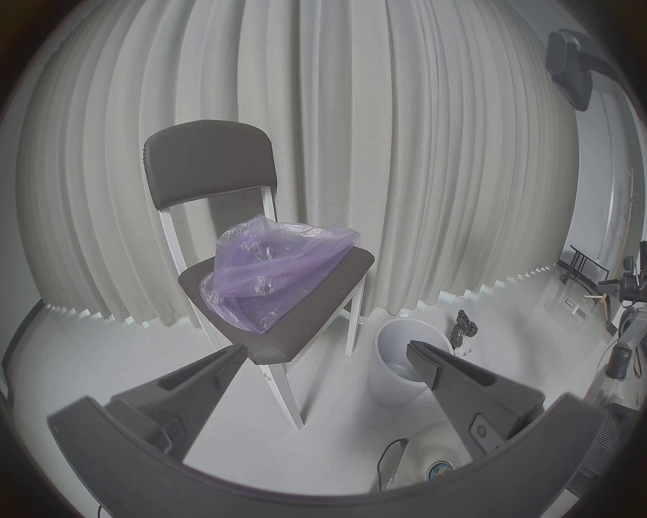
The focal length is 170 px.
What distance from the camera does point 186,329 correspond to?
67.0 cm

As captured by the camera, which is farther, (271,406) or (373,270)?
(373,270)

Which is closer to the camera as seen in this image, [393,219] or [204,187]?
[204,187]

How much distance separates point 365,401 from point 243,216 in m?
0.766

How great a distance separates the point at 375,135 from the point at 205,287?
0.623 meters

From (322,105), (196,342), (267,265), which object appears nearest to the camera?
(267,265)

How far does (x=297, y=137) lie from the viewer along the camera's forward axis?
1.587 feet

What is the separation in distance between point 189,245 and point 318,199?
1.778 feet

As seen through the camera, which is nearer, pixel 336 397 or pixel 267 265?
pixel 267 265

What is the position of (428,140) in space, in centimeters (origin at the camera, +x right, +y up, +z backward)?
(35.7, 40.0, -46.1)

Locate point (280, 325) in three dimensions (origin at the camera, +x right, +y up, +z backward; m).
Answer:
(-0.057, -0.090, -0.224)

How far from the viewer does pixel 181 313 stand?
2.221ft

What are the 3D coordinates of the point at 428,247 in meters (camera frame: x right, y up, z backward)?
(0.459, 0.049, -0.687)

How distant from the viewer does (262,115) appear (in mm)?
447

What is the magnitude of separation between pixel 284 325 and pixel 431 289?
2.926 feet

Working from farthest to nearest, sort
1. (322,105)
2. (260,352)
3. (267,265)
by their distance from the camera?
(322,105), (267,265), (260,352)

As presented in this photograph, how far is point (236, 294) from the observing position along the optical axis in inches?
8.65

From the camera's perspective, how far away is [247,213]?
593 millimetres

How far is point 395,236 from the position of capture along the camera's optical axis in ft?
2.211

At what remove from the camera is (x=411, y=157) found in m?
0.524

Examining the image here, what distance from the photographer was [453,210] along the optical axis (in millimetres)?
645

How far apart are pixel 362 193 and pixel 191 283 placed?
586mm

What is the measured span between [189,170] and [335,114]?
1.482 ft
